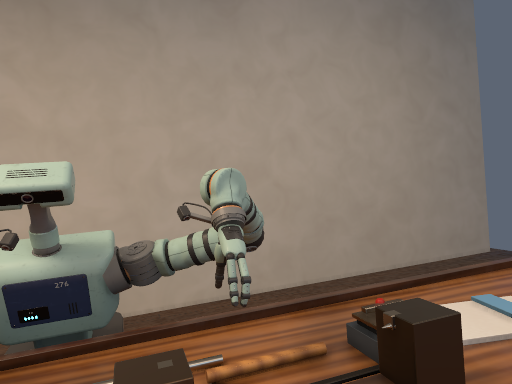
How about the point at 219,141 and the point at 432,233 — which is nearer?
the point at 219,141

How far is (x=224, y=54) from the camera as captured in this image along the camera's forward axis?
390.2 cm

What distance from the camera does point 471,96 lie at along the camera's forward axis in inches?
195.35

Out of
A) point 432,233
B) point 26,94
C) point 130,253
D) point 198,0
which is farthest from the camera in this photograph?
point 432,233

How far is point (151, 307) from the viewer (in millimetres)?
3662

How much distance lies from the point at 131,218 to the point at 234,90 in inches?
64.90

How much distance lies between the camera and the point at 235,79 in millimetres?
3939

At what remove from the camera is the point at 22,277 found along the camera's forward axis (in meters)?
0.923

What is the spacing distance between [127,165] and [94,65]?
37.79 inches

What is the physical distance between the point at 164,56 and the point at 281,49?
1251 millimetres

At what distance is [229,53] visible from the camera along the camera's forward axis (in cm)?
391.9

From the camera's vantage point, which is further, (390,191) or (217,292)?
(390,191)

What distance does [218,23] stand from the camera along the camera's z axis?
12.739 ft

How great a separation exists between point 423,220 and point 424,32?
233.2 centimetres

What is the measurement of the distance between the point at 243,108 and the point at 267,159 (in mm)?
588

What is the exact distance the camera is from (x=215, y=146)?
386.9 centimetres

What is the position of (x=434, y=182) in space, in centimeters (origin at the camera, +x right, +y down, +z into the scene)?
(223.5, -11.9, 476.3)

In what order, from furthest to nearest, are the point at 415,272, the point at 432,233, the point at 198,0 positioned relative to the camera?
the point at 432,233
the point at 415,272
the point at 198,0

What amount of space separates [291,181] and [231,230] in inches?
137.69

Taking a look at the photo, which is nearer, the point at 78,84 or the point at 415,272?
the point at 78,84

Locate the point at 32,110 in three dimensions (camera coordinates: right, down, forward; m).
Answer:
(-1.965, -0.716, 3.344)

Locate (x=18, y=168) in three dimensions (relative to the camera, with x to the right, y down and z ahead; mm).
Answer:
(-541, -54, 866)

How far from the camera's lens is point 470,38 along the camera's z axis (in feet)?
16.271
